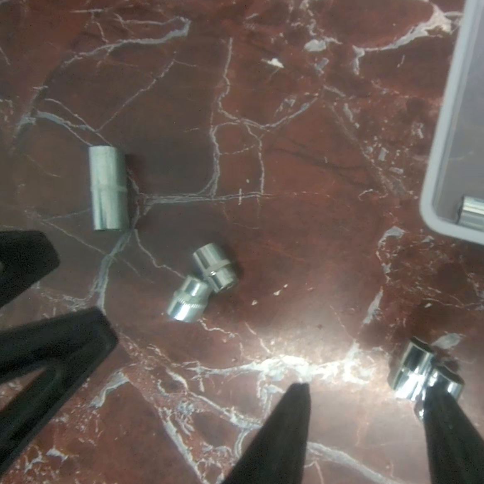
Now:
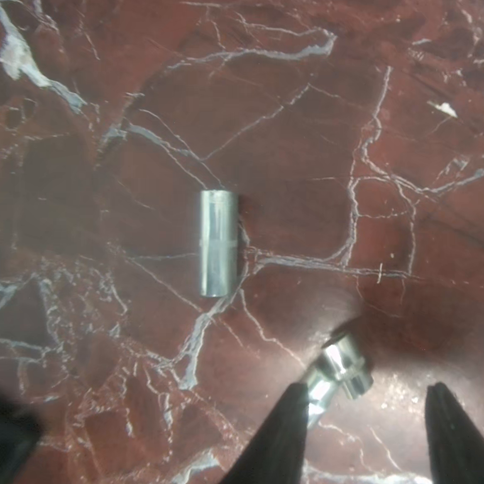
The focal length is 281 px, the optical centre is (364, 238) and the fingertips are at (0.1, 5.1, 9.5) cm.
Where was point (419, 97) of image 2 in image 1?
[255, 57]
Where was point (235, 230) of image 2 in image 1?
[123, 179]
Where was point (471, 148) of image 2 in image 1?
[296, 89]
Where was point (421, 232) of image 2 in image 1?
[267, 159]
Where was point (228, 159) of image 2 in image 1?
[117, 126]
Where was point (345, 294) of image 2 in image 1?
[215, 217]
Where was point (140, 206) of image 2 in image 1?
[49, 175]
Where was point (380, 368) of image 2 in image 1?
[248, 272]
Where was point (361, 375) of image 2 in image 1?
[223, 272]
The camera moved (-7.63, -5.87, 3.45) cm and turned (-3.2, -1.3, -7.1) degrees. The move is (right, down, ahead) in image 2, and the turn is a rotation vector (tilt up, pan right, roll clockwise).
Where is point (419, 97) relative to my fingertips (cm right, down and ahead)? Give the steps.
In image 1: (255, 57)
Lens distortion: small
Without the rotation = (255, 57) rotated by (3.2, 1.3, 7.1) degrees = (283, 23)
Disparity in x = 283 - 419 = -136 px
Pixels from centre = 283 - 364 = -81 px
Depth = (focal length · move right - pixels from centre · move ahead) / disparity = (281 · (-7.63) - (-81) · 3.45) / (-136) = (-2144.03 - (-279.45)) / (-136) = -1864.58 / (-136) = 13.7 cm
Right of the camera ≈ 2.7 cm
Down from the camera ≈ -6.4 cm
Offset = (right, down, depth) - fingertips = (2.7, -6.4, 13.7) - (0.1, 5.1, 9.5) = (2.6, -11.5, 4.2) cm
Is that point where the fingertips would close? no
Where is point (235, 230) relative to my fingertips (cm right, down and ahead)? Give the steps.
In image 1: (123, 179)
Lens distortion: small
Without the rotation = (123, 179) rotated by (3.2, 1.3, 7.1) degrees = (140, 135)
Disparity in x = 140 - 235 = -95 px
Pixels from centre = 140 - 364 = -224 px
Depth = (focal length · move right - pixels from centre · move ahead) / disparity = (281 · (-7.63) - (-224) · 3.45) / (-95) = (-2144.03 - (-772.8)) / (-95) = -1371.23 / (-95) = 14.4 cm
Right of the camera = (x - centre x) · depth / focal length = (235 - 364) · 14.4 / 281 = -6.6 cm
Down from the camera = (y - centre y) · depth / focal length = (230 - 238) · 14.4 / 281 = -0.4 cm
Offset = (right, down, depth) - fingertips = (-6.6, -0.4, 14.4) - (0.1, 5.1, 9.5) = (-6.7, -5.5, 4.9) cm
Is that point where the fingertips would close? no
